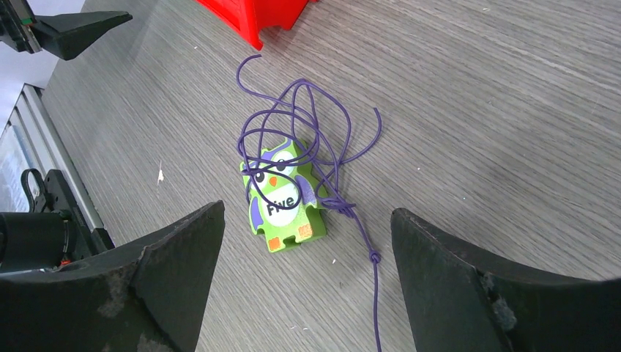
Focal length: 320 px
- How far must I translate sideways so my jaws align with the red bin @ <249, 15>? [m] Format: JSON Count right as positive.
- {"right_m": -0.039}
- How far does the arm still need to advance before the fingertips are even with the toy @ <290, 226>? [m] Format: JSON
- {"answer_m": 0.021}
- How far forward, along the gripper's axis, is the red bin from the tips of the jaws? [m] Format: JSON
- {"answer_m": 0.131}
- Give the lateral move that would center the gripper on the toy @ <290, 226>. [m] Format: JSON Positive means right.
- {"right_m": -0.011}
